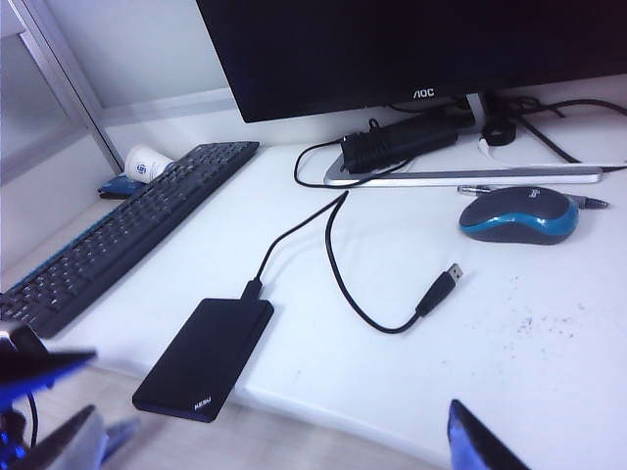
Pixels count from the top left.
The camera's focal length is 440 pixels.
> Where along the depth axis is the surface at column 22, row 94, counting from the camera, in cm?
Approximately 84.4 centimetres
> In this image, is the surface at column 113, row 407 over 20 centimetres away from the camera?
Yes
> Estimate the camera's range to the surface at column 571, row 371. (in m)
Approximately 0.288 metres
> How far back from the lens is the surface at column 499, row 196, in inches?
Approximately 16.2 inches
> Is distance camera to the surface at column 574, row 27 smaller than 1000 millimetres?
Yes
